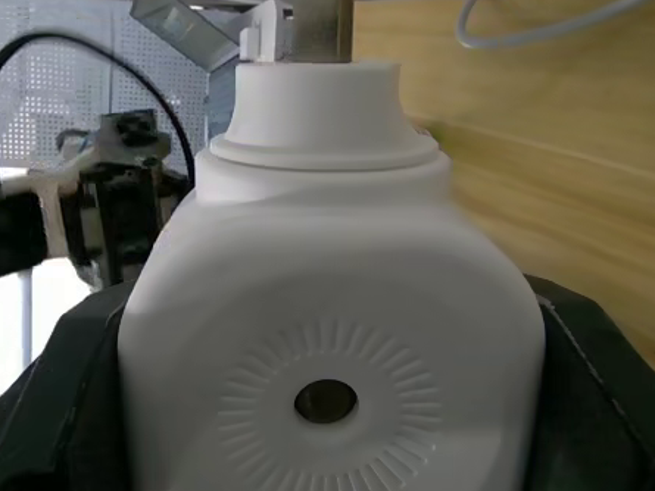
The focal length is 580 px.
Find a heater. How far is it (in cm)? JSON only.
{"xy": [324, 391], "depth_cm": 7.8}
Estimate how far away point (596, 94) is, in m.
0.350
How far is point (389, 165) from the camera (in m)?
0.072
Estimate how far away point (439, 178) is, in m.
0.075
